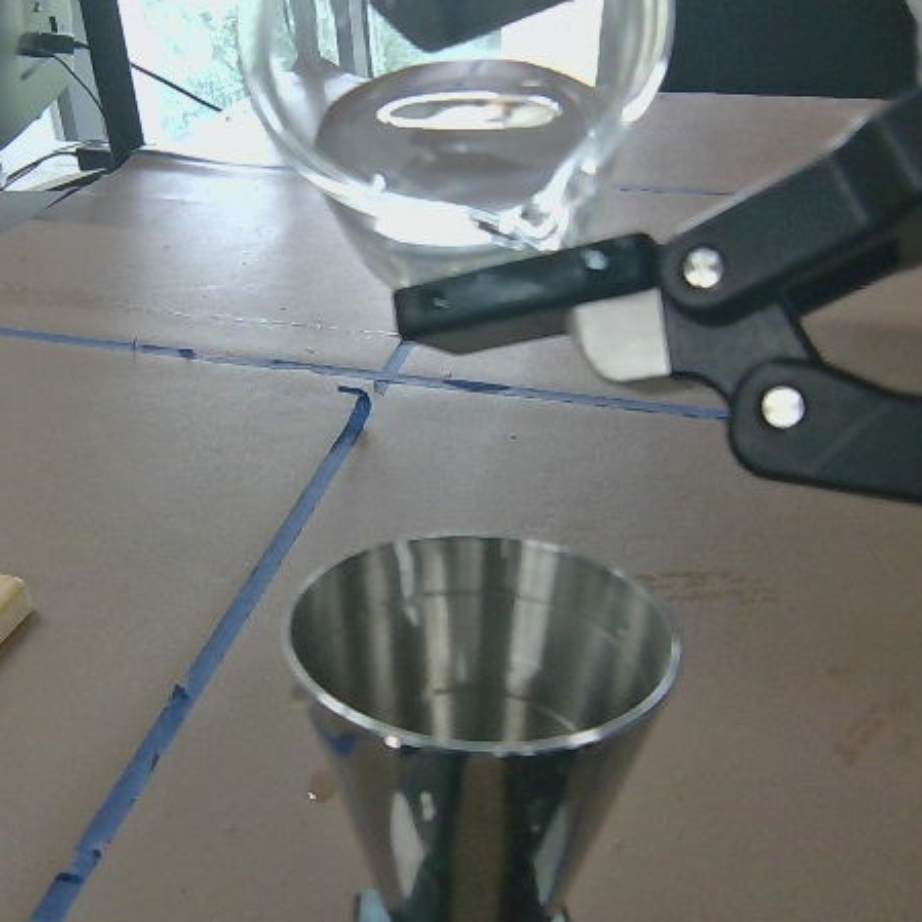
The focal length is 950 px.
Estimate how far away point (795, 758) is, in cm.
33.6
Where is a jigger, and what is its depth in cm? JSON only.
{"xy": [483, 676], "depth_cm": 19.1}
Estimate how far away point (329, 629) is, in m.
0.17
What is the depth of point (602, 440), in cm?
51.7
